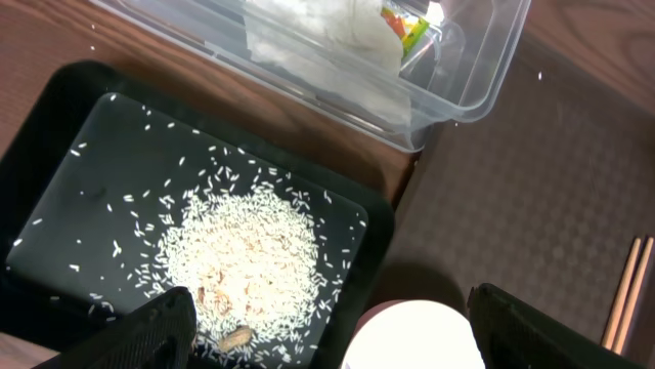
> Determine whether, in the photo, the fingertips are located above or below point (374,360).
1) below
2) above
2)
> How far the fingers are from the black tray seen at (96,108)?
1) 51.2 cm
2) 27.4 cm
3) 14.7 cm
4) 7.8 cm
2)
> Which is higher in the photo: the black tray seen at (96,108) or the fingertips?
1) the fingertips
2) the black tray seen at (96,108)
2)
